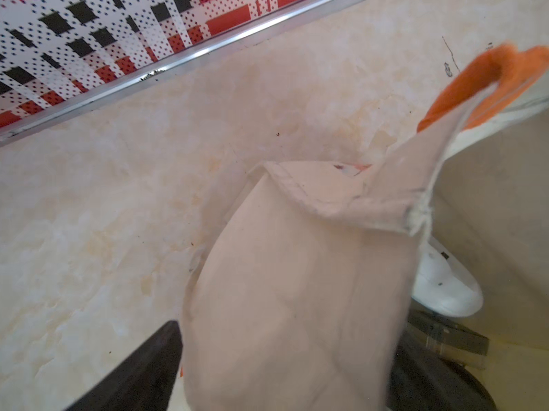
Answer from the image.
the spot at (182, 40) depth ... 0.357 m
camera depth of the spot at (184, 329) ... 0.181 m
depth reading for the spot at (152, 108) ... 0.325 m
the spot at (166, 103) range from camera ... 0.326 m
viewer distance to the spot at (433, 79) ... 0.328 m
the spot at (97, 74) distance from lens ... 0.342 m
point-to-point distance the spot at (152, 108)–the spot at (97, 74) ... 0.103 m
